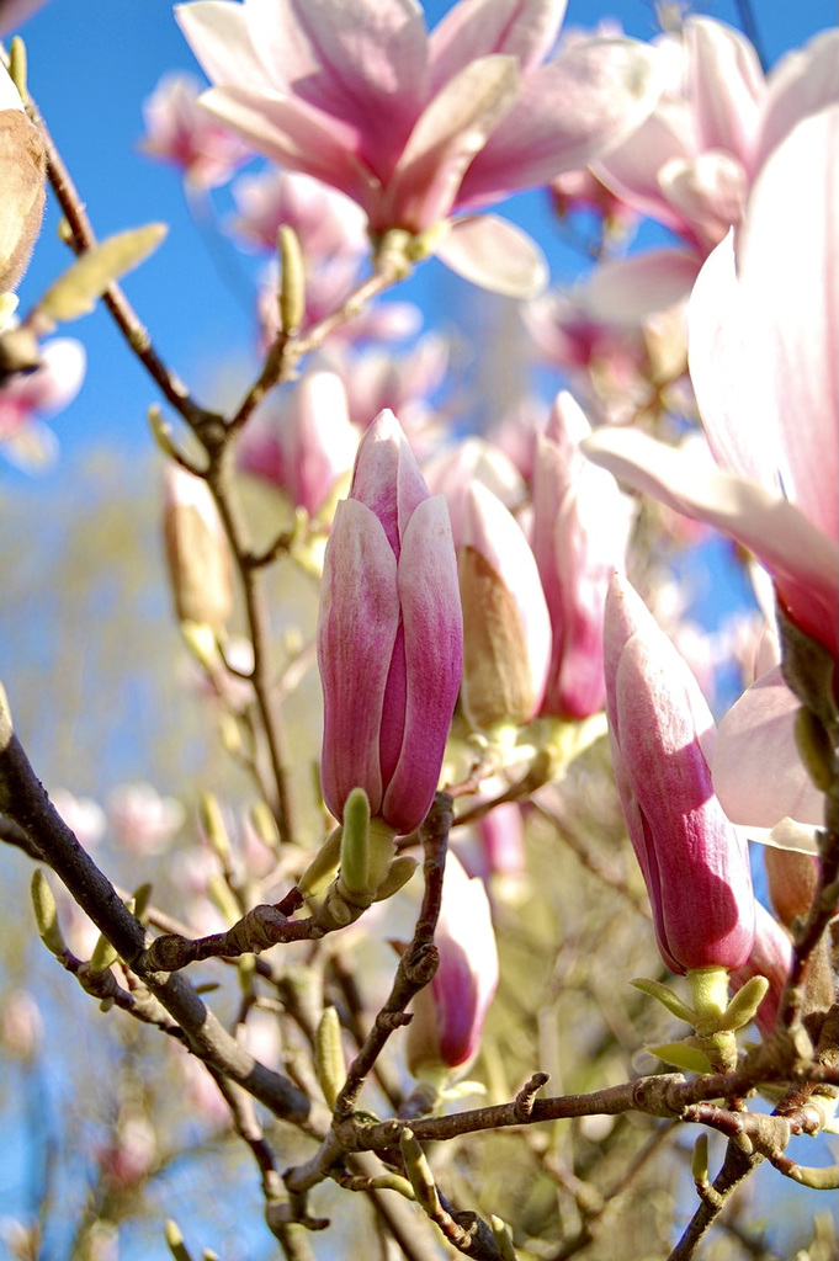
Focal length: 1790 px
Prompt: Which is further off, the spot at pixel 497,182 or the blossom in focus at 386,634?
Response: Looks like the spot at pixel 497,182.

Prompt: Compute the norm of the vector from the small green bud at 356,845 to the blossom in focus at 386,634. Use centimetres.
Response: Roughly 3.8 centimetres in a straight line.

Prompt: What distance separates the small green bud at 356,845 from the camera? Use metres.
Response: 0.303 metres from the camera.

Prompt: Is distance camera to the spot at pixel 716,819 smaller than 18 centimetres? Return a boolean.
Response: false

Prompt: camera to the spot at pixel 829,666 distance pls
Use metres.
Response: Maybe 0.268 metres.

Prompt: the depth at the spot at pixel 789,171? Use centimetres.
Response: I'd estimate 26.3 centimetres.

